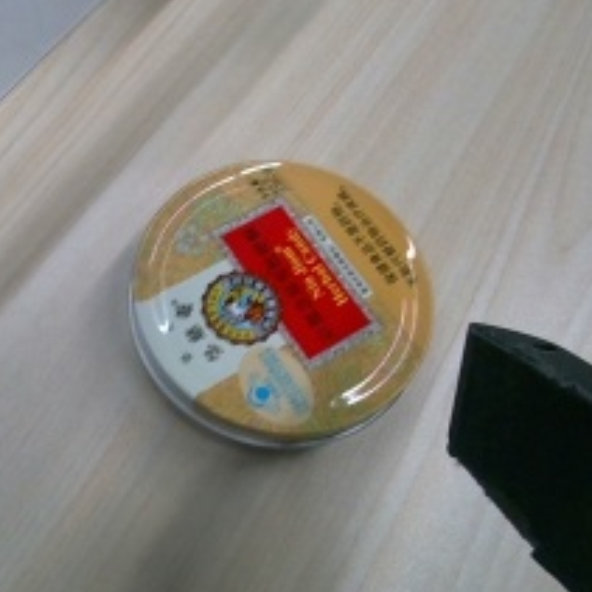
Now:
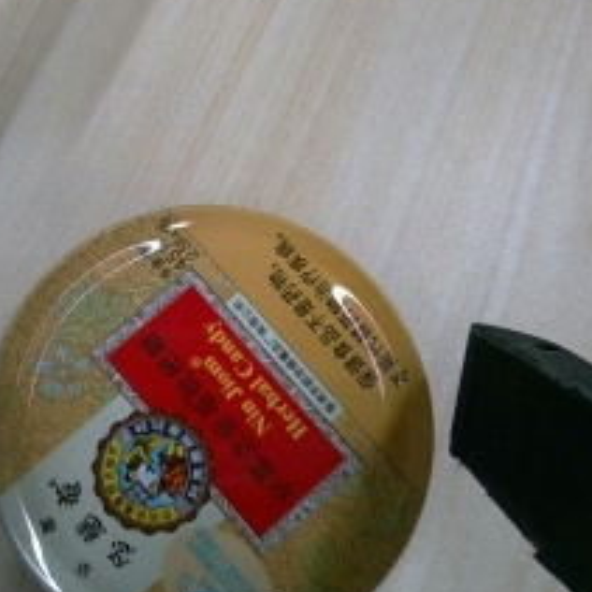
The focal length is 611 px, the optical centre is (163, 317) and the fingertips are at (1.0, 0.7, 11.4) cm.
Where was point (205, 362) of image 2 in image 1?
[284, 250]
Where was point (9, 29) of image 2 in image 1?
[181, 60]
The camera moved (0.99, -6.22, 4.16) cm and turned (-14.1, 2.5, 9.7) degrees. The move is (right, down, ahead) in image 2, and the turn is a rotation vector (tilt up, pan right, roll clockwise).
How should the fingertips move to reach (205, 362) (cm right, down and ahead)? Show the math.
Same point in image 1: (284, 250)
Lens distortion: small
With the camera's turn undone = (284, 250) rotated by (14.1, -2.5, -9.7) degrees = (236, 73)
Shift in y = 73 − 362 = -289 px
Pixels from centre = 73 − 317 = -244 px
Depth = (focal length × move down − pixels from centre × move ahead) ÷ shift = (611 × (-6.22) − (-244) × 4.16) ÷ (-289) = (-3800.42 − (-1015.04)) ÷ (-289) = -2785.38 ÷ (-289) = 9.6 cm
Right of the camera = (x − centre x) × depth ÷ focal length = (205 − 163) × 9.6 ÷ 611 = 0.7 cm
Down from the camera = (y − centre y) × depth ÷ focal length = (362 − 317) × 9.6 ÷ 611 = 0.7 cm
From the fingertips = (right, down, depth) − fingertips = (0.7, 0.7, 9.6) − (1.0, 0.7, 11.4) = (-0.3, 0.0, -1.8) cm
Between the fingers? yes
